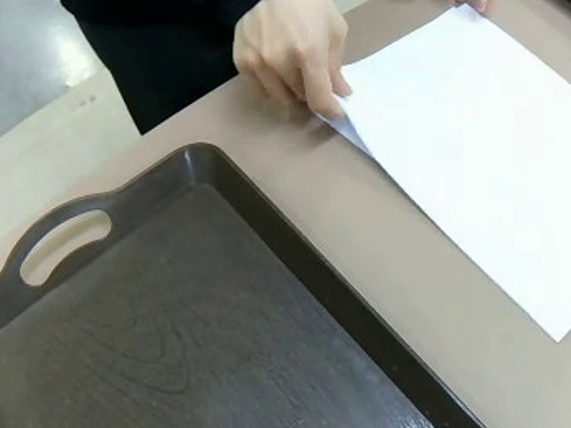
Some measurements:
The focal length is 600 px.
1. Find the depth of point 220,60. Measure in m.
Maybe 0.713 metres.
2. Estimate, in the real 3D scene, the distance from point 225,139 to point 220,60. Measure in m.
It comes to 0.226 metres.
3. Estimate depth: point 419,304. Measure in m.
0.446 metres.
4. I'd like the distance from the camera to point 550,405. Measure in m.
Point 550,405 sits about 0.394 metres away.
